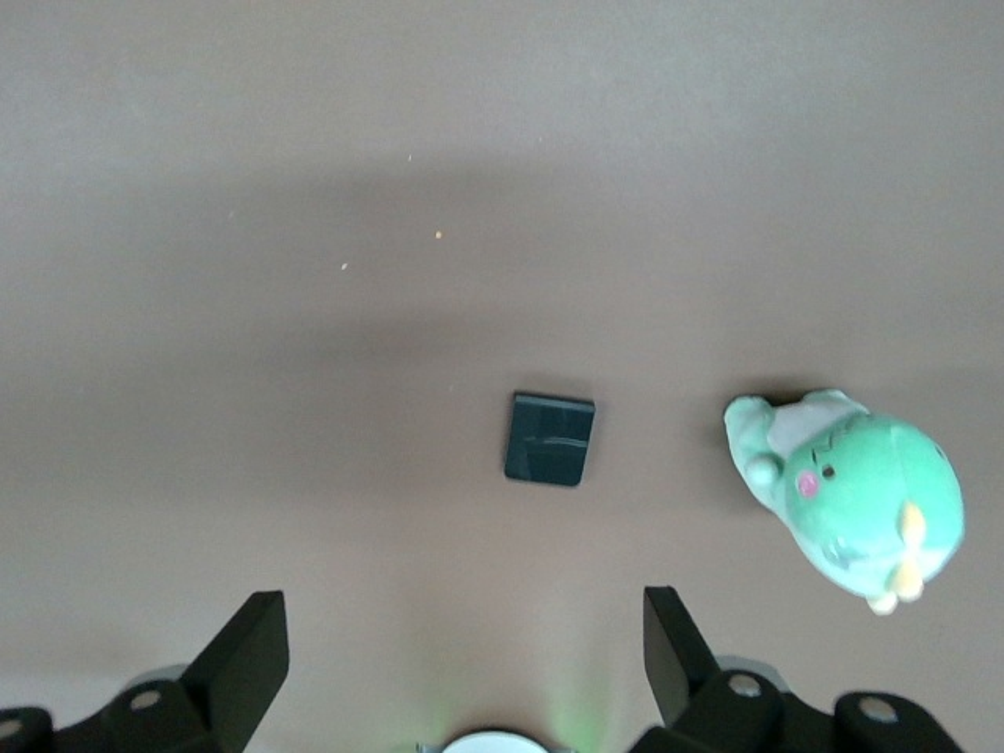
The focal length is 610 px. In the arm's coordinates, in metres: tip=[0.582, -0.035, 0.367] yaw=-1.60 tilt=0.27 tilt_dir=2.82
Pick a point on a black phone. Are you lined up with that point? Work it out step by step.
Black phone: pixel (551, 440)
Spot straight below the gripper: (520, 290)
Offset right in the image ~ 0.027 m
Offset up in the image ~ -0.133 m
Image right, in the arm's axes = (cos(yaw), sin(yaw)) = (cos(-1.60), sin(-1.60)) = (-0.029, -1.000)
Image up, in the arm's axes = (-sin(yaw), cos(yaw)) = (1.000, -0.029)
Move = offset right * image right + offset up * image up = 0.027 * (-0.029, -1.000) + (-0.133) * (1.000, -0.029) = (-0.134, -0.023) m
Target = tip + move = (0.582, -0.035) + (-0.134, -0.023) = (0.448, -0.058) m
Length of the move = sqrt((-0.134)**2 + (-0.023)**2) = 0.136 m
Lined up (within 0.02 m)? 0.136 >= 0.02, so no
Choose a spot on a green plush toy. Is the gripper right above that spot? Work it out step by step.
Green plush toy: pixel (855, 494)
Spot straight below the gripper: (520, 290)
Offset right in the image ~ 0.214 m
Offset up in the image ~ -0.091 m
Image right, in the arm's axes = (cos(yaw), sin(yaw)) = (cos(-1.60), sin(-1.60)) = (-0.029, -1.000)
Image up, in the arm's axes = (-sin(yaw), cos(yaw)) = (1.000, -0.029)
Move = offset right * image right + offset up * image up = 0.214 * (-0.029, -1.000) + (-0.091) * (1.000, -0.029) = (-0.097, -0.211) m
Target = tip + move = (0.582, -0.035) + (-0.097, -0.211) = (0.485, -0.246) m
Length of the move = sqrt((-0.097)**2 + (-0.211)**2) = 0.232 m
Lined up (within 0.02 m)? 0.232 >= 0.02, so no
